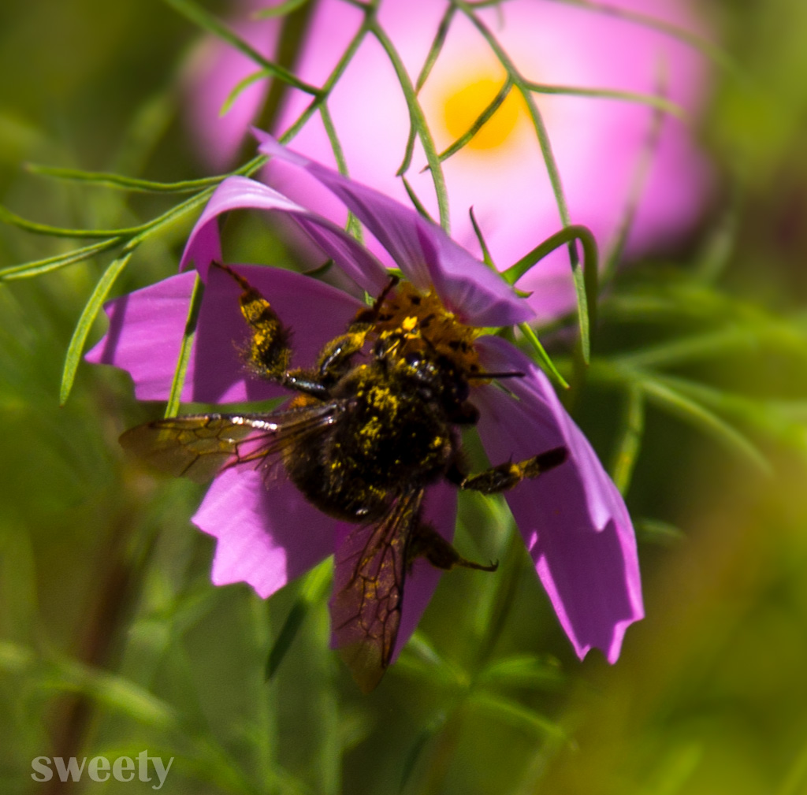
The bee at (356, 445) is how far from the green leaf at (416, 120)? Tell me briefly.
Around 0.030 m, point to point.
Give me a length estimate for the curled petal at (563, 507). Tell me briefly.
I make the curled petal at (563, 507) about 0.028 m.
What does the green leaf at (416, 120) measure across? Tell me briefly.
About 0.001 m across.
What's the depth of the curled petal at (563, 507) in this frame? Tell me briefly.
About 0.126 m from the camera.
